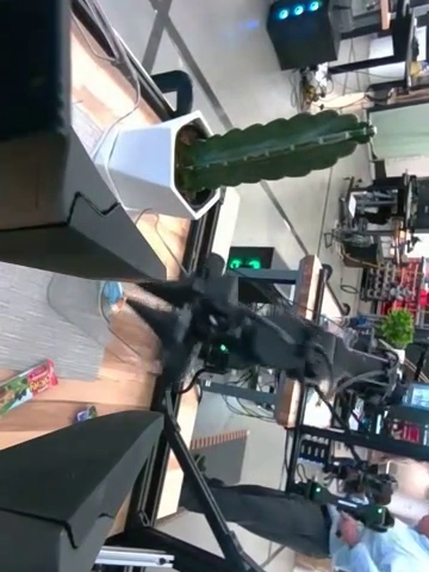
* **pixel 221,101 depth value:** 8.7 ft.
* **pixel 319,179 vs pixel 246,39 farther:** Pixel 319,179.
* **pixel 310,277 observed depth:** 5.9 ft.
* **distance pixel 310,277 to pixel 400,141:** 16.2 ft.
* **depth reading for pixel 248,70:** 9.9 ft.
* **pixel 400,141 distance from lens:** 18.7 ft.
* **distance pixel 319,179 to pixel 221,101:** 9.0 ft.
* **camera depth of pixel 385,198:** 19.2 ft.
